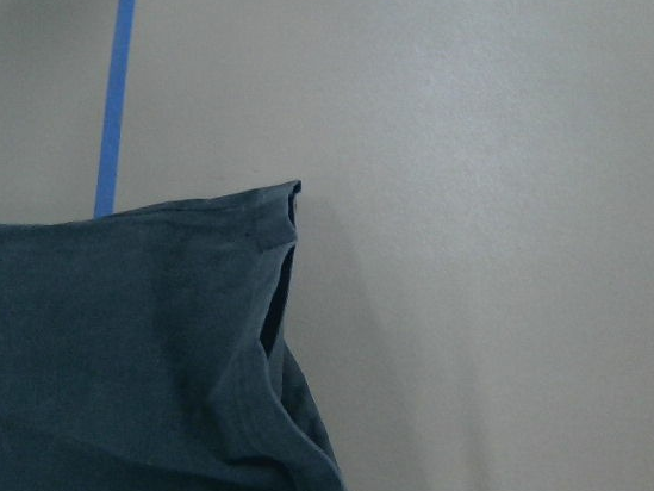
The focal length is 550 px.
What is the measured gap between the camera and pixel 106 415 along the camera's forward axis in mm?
241

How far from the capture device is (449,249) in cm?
27.5

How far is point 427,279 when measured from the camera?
27.1 cm

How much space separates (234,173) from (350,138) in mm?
65

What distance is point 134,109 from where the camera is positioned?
0.994 feet

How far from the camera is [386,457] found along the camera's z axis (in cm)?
24.7

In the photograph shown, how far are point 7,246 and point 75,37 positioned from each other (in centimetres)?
12.8

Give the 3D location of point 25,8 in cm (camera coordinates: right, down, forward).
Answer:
(-17.8, -14.0, 32.4)

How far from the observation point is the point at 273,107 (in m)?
0.301

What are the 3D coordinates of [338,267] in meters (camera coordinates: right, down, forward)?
(0.006, 0.011, 0.274)

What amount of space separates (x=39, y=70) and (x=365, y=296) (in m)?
0.224

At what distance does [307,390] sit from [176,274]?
85 mm

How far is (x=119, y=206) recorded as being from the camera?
0.939 feet

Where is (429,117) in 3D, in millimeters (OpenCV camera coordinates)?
(55, -69, 297)

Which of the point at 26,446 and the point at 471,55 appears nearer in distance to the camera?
the point at 26,446

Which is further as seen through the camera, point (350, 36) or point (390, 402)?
point (350, 36)

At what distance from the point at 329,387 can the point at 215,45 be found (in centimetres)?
20.0

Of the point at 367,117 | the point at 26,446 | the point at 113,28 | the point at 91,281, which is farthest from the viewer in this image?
the point at 113,28

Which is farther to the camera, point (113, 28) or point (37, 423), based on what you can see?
point (113, 28)

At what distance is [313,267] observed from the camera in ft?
0.899

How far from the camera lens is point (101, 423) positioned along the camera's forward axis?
0.785 feet

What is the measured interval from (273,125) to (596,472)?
0.228m

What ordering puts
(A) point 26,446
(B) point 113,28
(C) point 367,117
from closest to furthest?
(A) point 26,446 → (C) point 367,117 → (B) point 113,28
